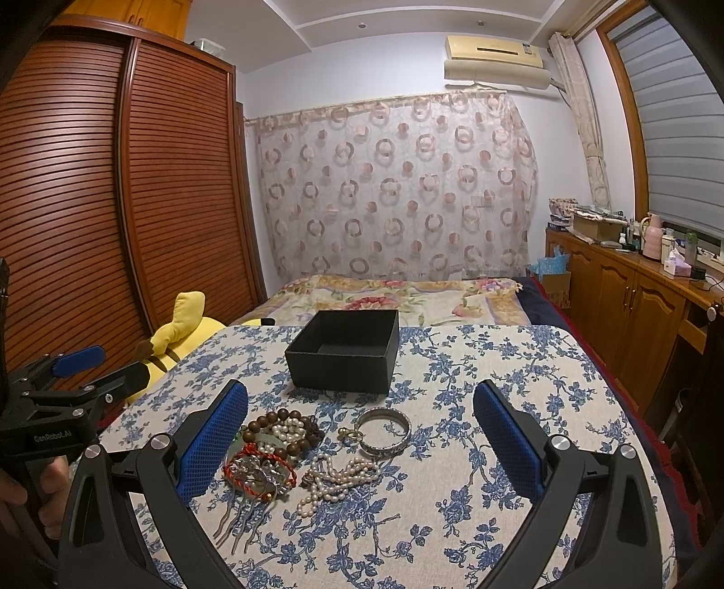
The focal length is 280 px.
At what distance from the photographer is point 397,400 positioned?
1.038 ft

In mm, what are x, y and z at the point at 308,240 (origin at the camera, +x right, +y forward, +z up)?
(-448, 2312, 556)

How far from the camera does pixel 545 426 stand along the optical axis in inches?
9.04

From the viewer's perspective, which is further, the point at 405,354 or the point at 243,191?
the point at 243,191

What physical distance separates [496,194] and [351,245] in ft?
4.089

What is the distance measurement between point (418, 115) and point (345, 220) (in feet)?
3.458

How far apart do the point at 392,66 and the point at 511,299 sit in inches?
79.55

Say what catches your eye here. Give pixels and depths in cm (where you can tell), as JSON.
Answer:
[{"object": "empty black box", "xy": [345, 358], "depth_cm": 31.9}, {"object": "bed", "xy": [398, 295], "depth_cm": 141.5}, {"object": "pearl necklace", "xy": [340, 480]}, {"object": "red cord bracelet", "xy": [258, 467]}, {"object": "wooden cabinet", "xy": [634, 308]}, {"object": "silver bangle", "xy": [383, 431]}]

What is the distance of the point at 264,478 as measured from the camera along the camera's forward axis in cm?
20.7

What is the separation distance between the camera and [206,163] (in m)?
1.038

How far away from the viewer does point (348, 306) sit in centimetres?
135.0

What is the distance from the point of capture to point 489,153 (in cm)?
175.1

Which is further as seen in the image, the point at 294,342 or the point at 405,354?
the point at 405,354

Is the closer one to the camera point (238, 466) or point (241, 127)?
point (238, 466)

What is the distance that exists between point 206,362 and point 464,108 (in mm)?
2309

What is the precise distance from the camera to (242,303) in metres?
1.384

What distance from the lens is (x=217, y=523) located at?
0.549 feet

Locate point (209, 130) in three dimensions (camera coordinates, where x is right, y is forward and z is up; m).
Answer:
(-0.732, 1.004, 0.846)
